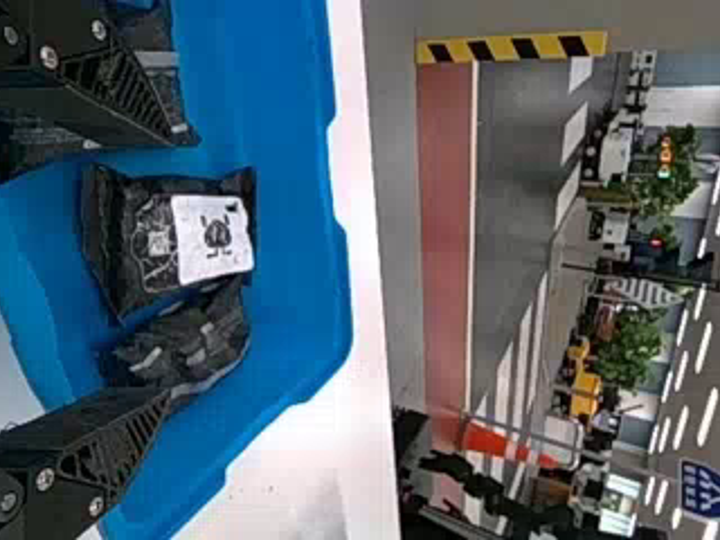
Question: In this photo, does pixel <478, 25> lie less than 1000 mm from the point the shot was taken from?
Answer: No

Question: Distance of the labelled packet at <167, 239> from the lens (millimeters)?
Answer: 281 mm

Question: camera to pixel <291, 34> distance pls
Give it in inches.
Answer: 12.9 in

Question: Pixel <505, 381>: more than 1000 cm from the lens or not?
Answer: No

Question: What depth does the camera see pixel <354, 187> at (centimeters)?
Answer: 54.1 cm

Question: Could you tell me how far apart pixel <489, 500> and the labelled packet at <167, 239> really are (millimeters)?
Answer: 1992 mm

